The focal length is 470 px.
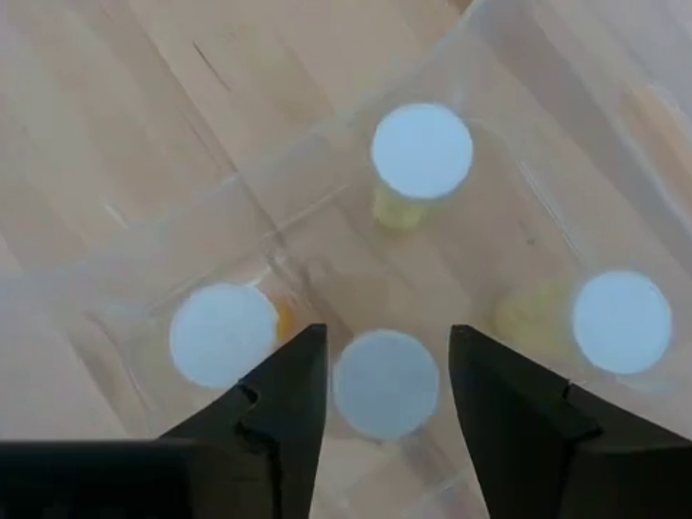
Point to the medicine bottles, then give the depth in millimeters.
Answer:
(424,152), 117 millimeters

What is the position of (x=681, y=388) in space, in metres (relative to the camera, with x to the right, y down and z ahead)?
(0.127, 0.049, 0.174)

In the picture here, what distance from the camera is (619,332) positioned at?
110 mm

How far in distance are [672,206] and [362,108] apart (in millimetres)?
129

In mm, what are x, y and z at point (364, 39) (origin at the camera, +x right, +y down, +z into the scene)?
(7, -90, 191)

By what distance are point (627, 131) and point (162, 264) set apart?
19.2 centimetres

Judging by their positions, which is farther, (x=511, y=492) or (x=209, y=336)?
(x=209, y=336)

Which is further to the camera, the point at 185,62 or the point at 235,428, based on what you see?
the point at 185,62

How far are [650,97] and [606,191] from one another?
0.145 feet

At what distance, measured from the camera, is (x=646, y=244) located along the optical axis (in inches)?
7.09

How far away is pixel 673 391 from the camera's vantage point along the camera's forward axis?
0.570 feet

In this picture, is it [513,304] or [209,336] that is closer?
[209,336]

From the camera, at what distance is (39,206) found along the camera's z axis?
18.6 centimetres

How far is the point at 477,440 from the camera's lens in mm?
89

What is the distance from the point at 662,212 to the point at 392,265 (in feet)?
0.357

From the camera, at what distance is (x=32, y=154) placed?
188 millimetres

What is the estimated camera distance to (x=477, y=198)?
183mm

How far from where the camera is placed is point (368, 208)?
18.3cm
